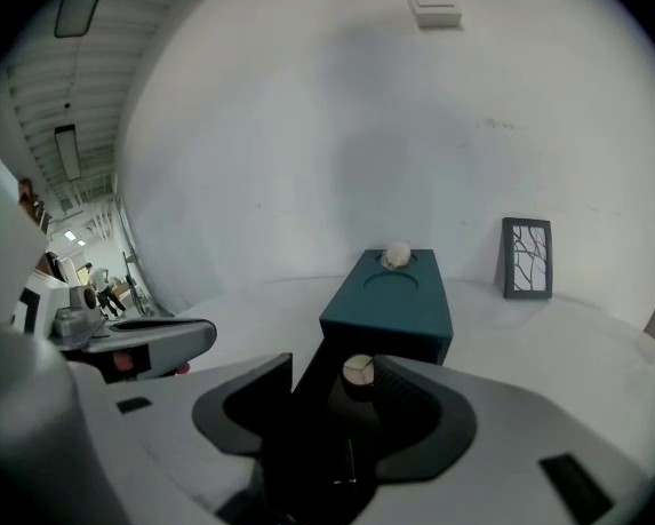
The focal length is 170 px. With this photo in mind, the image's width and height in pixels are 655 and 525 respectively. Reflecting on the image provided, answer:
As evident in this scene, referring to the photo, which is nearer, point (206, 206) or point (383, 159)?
point (383, 159)

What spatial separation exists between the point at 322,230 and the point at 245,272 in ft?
1.27

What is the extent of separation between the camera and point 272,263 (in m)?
0.54

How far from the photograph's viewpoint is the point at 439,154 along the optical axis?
0.837 ft

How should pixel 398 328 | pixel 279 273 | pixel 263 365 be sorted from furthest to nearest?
pixel 279 273
pixel 398 328
pixel 263 365

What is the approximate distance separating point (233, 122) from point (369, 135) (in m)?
0.40

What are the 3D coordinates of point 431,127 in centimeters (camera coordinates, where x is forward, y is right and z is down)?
(24.1, 18.6, -24.7)

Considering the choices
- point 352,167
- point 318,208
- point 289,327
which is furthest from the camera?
point 318,208

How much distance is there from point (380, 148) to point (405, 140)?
5.0cm

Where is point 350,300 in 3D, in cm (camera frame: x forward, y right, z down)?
(22.7, 3.1, 5.1)

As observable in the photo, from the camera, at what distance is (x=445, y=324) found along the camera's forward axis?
0.15 m

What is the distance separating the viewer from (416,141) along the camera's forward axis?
0.26 m

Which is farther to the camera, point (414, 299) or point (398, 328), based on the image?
point (414, 299)

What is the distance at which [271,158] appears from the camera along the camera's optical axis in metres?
0.40

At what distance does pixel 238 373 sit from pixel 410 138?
395 mm

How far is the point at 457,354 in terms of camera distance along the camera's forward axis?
184 millimetres

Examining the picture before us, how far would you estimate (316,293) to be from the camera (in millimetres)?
382

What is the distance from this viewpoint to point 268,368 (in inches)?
2.87

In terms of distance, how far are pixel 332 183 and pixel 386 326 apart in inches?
12.40

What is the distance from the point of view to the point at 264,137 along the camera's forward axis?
0.38m

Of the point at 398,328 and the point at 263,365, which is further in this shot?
the point at 398,328

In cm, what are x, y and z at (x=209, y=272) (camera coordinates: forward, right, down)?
(77.0, -59.0, 4.7)

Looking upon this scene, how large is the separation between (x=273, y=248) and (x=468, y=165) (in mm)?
517
